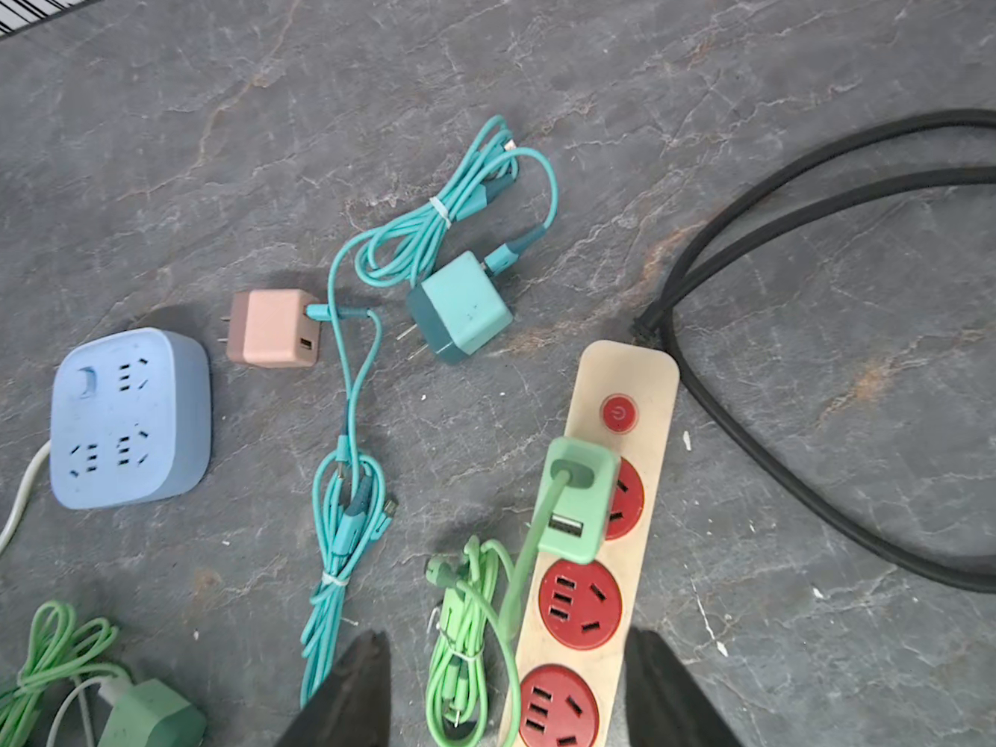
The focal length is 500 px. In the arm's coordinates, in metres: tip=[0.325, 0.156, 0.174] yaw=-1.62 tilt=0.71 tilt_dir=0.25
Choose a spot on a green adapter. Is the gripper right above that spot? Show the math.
Green adapter: at (573, 498)
Where the gripper would land: (585, 558)
Offset right in the image: about 0.002 m
Offset up in the image: about 0.026 m
Image right, in the arm's axes = (cos(yaw), sin(yaw)) = (cos(-1.62), sin(-1.62)) = (-0.049, -0.999)
Image up, in the arm's axes = (-sin(yaw), cos(yaw)) = (0.999, -0.049)
Move = offset right * image right + offset up * image up = 0.002 * (-0.049, -0.999) + 0.026 * (0.999, -0.049) = (0.026, -0.003) m
New position = tip + move = (0.325, 0.156) + (0.026, -0.003) = (0.351, 0.153) m
Distance to move = sqrt(0.026^2 + (-0.003)^2) = 0.026 m
Lined up (within 0.02 m)? 0.026 >= 0.02, so no
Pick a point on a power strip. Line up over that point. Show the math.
Power strip: at (620, 382)
Where the gripper would land: (585, 558)
Offset right in the image: about 0.018 m
Offset up in the image: about 0.074 m
Image right, in the arm's axes = (cos(yaw), sin(yaw)) = (cos(-1.62), sin(-1.62)) = (-0.049, -0.999)
Image up, in the arm's axes = (-sin(yaw), cos(yaw)) = (0.999, -0.049)
Move = offset right * image right + offset up * image up = 0.018 * (-0.049, -0.999) + 0.074 * (0.999, -0.049) = (0.073, -0.022) m
New position = tip + move = (0.325, 0.156) + (0.073, -0.022) = (0.398, 0.134) m
Distance to move = sqrt(0.073^2 + (-0.022)^2) = 0.076 m
Lined up before moving (within 0.02 m)? 0.076 >= 0.02, so no
